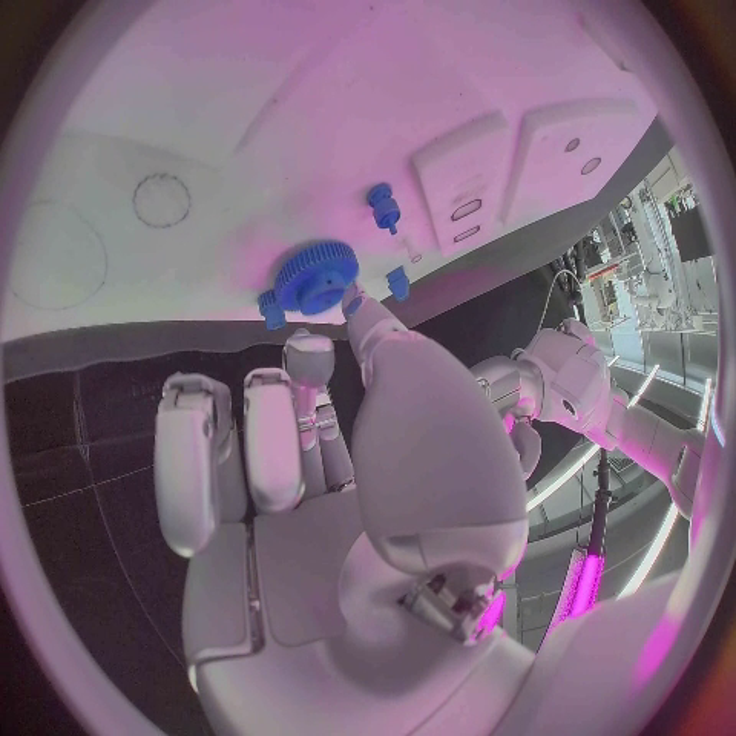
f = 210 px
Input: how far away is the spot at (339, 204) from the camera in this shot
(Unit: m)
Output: 0.103
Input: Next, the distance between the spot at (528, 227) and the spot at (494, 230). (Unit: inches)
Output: 2.9
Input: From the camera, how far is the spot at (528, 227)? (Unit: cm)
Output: 18.9
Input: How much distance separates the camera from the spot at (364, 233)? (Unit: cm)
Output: 13.8
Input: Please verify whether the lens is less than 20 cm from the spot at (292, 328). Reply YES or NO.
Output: NO
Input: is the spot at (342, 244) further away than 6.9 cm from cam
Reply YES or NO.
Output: YES
